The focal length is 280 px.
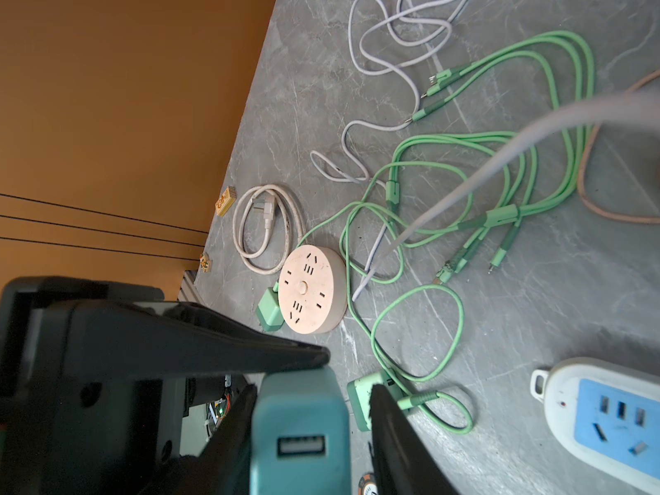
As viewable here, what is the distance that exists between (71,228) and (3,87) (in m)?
0.231

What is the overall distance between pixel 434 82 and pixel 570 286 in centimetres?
20.8

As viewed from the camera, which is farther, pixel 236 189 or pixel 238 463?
pixel 236 189

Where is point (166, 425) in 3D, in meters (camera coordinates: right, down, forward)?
(-0.072, 0.073, 0.120)

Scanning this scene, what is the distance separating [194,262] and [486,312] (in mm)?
659

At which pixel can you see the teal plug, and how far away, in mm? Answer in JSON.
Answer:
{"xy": [296, 399], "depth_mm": 74}

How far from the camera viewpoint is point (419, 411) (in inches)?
10.08

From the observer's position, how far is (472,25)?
0.269 metres

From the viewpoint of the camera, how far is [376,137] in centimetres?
32.9

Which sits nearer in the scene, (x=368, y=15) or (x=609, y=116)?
(x=609, y=116)

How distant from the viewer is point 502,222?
0.715 feet

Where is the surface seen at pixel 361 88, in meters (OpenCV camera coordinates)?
(0.039, -0.192, 0.357)

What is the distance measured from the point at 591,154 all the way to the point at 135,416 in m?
0.299

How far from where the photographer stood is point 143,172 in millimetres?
550

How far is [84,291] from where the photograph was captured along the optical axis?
9.8cm

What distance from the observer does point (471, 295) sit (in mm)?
240

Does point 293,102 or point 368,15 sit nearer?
point 368,15

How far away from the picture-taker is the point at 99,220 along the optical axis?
54.0 centimetres
